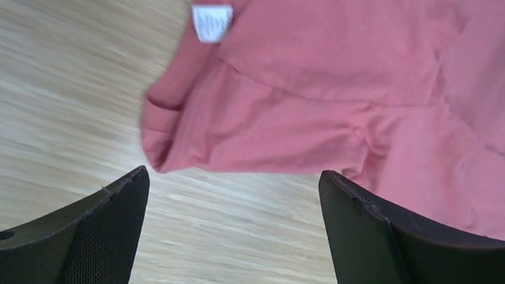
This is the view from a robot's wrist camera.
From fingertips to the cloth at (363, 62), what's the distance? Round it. It's 22 centimeters.
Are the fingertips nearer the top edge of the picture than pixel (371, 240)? Yes.
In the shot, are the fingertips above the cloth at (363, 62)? No.
